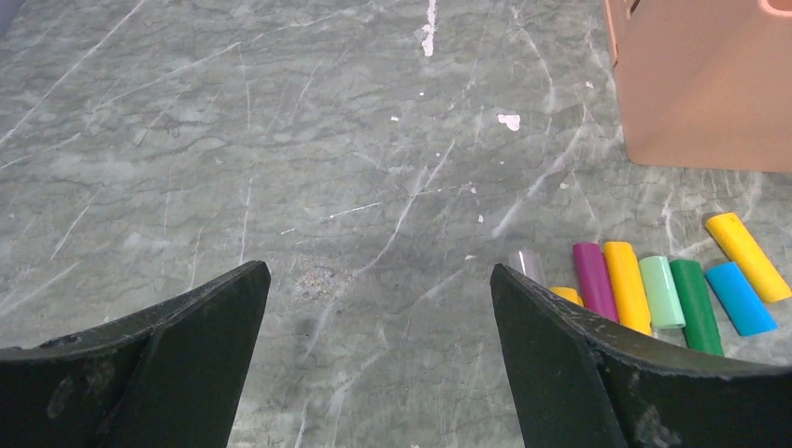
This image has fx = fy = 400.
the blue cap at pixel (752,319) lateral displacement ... 15 cm right
